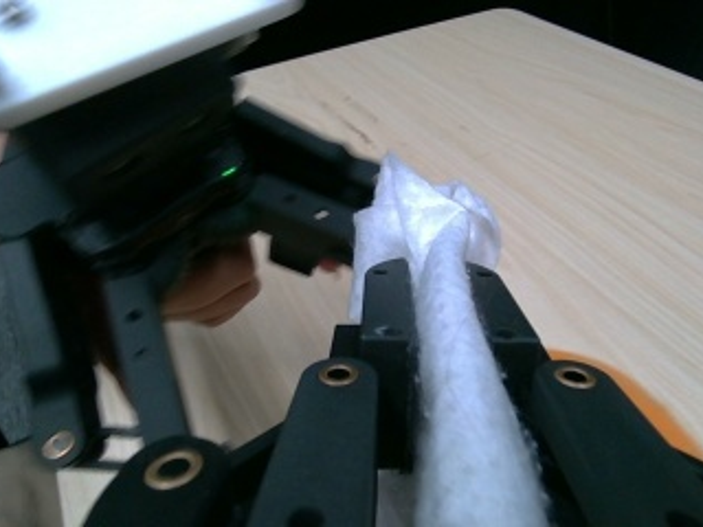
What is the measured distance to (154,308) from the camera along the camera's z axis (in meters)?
0.12

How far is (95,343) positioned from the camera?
0.447ft

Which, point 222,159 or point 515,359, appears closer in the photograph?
point 515,359

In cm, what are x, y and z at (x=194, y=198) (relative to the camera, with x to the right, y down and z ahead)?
(-4.2, -1.7, 13.1)

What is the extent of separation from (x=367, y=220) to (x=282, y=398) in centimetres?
13.5

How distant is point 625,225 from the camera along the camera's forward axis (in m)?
0.31

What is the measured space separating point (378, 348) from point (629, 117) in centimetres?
44.2

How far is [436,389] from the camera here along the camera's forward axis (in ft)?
0.24

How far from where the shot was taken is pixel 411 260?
0.12m

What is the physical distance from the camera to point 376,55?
1.765 ft

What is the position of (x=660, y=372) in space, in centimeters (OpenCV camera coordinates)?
(15.8, 5.6, 23.4)

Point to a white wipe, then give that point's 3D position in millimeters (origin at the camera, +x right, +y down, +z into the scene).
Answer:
(453, 363), at (17, 16, 77)

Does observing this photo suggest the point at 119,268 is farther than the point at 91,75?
Yes

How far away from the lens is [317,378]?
0.226ft

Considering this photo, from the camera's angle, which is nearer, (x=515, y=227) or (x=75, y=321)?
(x=75, y=321)

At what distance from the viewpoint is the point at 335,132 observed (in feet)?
1.39

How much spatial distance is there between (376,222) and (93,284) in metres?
0.08
